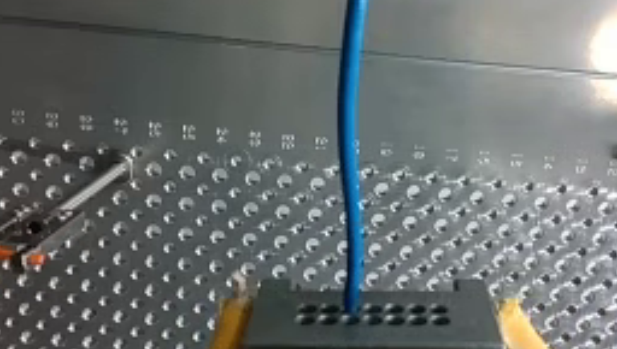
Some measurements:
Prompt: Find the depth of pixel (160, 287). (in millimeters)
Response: I'd estimate 471 mm.

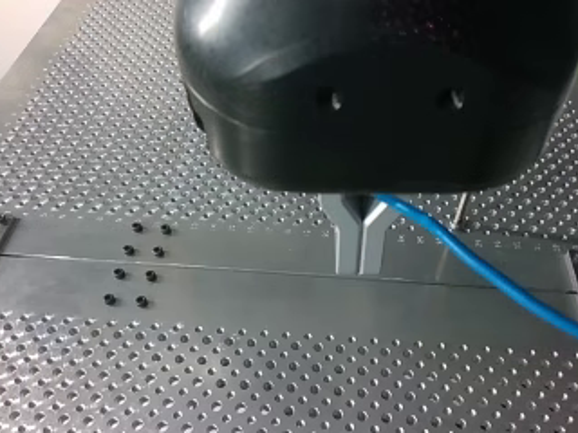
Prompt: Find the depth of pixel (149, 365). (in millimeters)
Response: I'd estimate 480 mm.

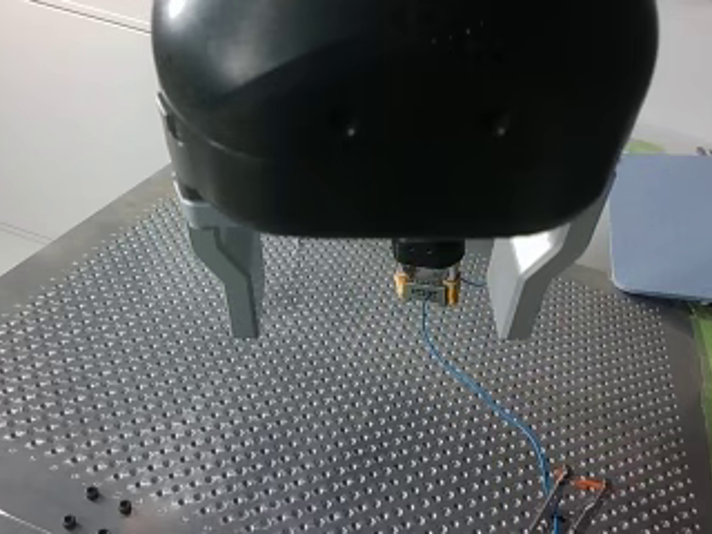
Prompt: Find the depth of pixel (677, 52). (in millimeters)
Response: I'd estimate 1428 mm.

